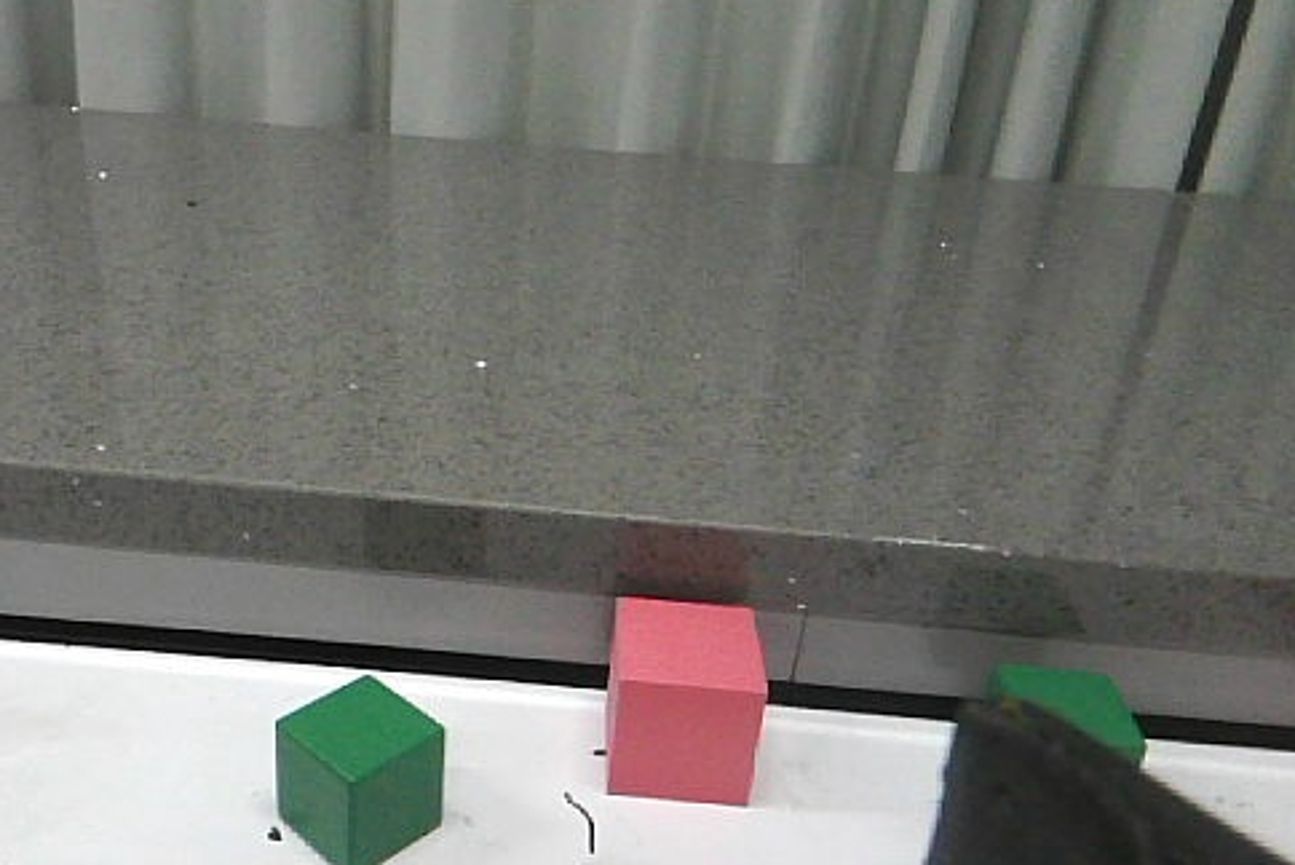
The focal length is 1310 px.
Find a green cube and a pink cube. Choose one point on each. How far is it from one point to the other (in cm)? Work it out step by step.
Green cube: pixel (359, 759), depth ≈ 49.0 cm
Pink cube: pixel (686, 686), depth ≈ 52.3 cm
Gap in the image plane ≈ 12.9 cm
Depth gap = 52.3 - 49.0 = 3.3 cm
Distance = sqrt(gap in the image plane^2 + depth gap^2) = sqrt(12.9^2 + 3.3^2) = 13.3 cm
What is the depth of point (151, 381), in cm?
66.8
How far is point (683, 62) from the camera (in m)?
1.12
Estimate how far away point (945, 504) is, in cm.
59.6
